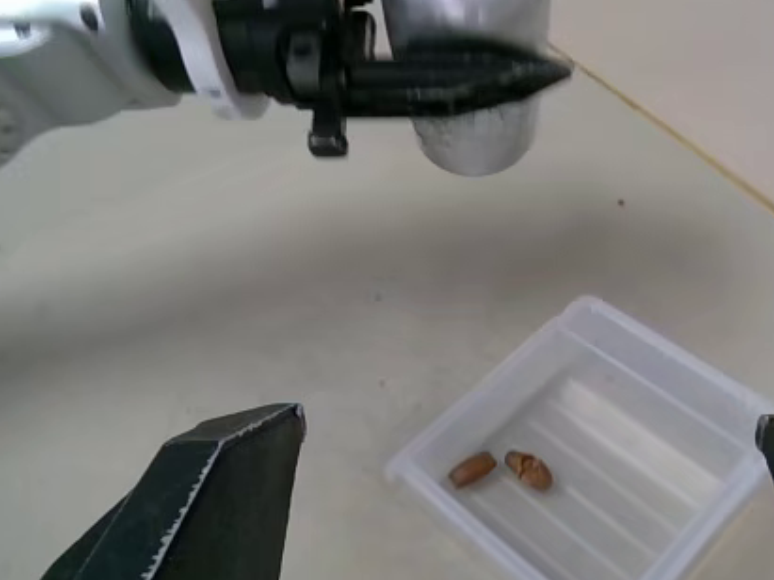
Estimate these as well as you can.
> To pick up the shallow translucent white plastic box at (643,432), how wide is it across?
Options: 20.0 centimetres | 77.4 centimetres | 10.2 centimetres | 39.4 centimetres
10.2 centimetres
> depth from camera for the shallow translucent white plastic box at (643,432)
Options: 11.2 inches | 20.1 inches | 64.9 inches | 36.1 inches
11.2 inches
